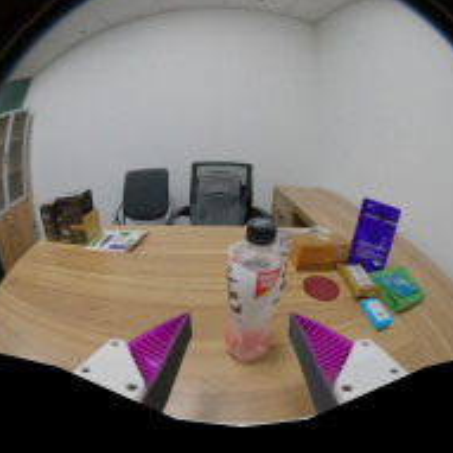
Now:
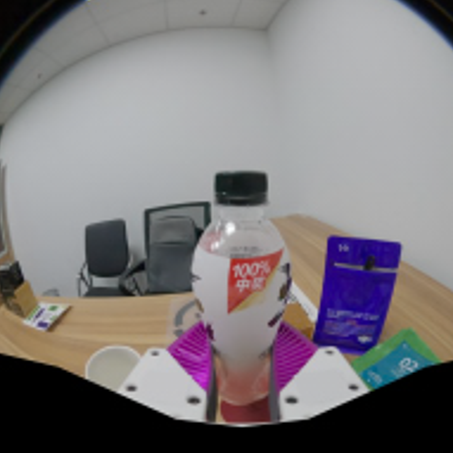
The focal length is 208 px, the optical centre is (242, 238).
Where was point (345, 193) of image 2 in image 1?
[365, 178]
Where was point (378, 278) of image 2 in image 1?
[386, 226]
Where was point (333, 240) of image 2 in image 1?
[365, 200]
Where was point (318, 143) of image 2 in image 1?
[349, 134]
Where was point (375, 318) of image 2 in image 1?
[384, 251]
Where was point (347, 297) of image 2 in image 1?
[369, 234]
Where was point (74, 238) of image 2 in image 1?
[108, 183]
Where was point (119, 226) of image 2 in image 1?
[162, 175]
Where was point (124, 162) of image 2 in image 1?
[171, 118]
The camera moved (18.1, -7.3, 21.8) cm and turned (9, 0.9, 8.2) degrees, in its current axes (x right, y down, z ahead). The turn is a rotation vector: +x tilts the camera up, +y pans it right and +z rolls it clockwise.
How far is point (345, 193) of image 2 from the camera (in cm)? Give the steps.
Same point in image 1: (365, 178)
Lens distortion: too large to triangulate
Depth by eye ≈ 91.3 cm
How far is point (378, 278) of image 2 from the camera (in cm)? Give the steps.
Same point in image 1: (386, 226)
Lens distortion: too large to triangulate
Depth by eye ≈ 25.3 cm
